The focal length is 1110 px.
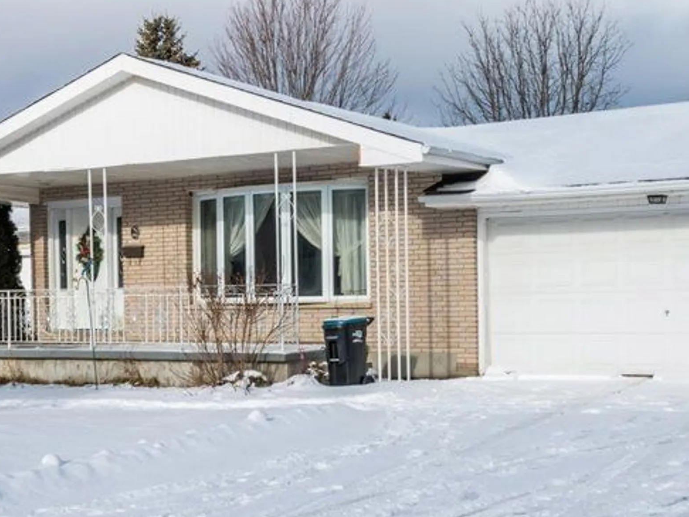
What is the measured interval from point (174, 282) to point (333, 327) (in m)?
4.33

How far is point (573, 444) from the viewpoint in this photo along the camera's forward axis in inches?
362

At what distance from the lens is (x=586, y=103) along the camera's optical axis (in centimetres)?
3261

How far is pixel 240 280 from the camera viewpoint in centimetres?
1655

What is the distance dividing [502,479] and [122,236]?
11.3 m

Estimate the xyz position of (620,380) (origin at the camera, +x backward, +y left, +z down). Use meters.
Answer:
(-13.76, -3.45, 1.53)

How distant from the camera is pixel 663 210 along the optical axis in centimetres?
1390

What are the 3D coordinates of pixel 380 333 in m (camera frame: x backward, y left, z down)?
(-15.39, -0.50, 1.05)

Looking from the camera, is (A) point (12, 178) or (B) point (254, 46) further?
(B) point (254, 46)

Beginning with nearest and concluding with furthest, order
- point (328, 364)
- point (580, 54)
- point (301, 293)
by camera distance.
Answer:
1. point (328, 364)
2. point (301, 293)
3. point (580, 54)

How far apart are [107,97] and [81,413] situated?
19.8 ft

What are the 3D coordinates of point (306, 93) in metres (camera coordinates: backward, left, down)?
(-33.44, 1.13, -4.89)

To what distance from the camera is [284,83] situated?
3368cm

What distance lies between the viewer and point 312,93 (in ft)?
110

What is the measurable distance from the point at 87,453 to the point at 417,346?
6967mm

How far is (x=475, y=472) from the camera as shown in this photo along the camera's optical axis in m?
8.23

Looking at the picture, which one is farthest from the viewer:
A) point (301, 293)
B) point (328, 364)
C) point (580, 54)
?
point (580, 54)

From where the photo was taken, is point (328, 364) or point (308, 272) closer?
point (328, 364)

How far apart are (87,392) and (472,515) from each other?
337 inches

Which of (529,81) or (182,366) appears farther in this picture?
(529,81)

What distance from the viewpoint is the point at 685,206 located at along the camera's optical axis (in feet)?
45.1

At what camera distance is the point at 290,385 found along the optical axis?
13.6m

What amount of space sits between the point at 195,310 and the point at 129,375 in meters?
1.27
